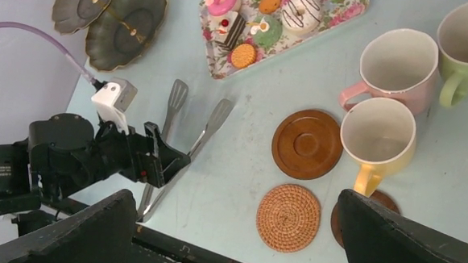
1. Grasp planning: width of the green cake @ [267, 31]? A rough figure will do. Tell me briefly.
That'd be about 46 mm.
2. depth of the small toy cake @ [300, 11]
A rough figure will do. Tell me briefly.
The depth is 578 mm.
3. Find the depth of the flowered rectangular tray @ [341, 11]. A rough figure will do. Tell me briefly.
Roughly 572 mm.
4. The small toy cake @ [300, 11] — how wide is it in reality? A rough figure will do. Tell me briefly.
Best guess: 64 mm.
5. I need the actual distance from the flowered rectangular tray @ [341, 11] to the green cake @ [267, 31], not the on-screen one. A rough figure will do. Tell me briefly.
About 124 mm, straight-line.
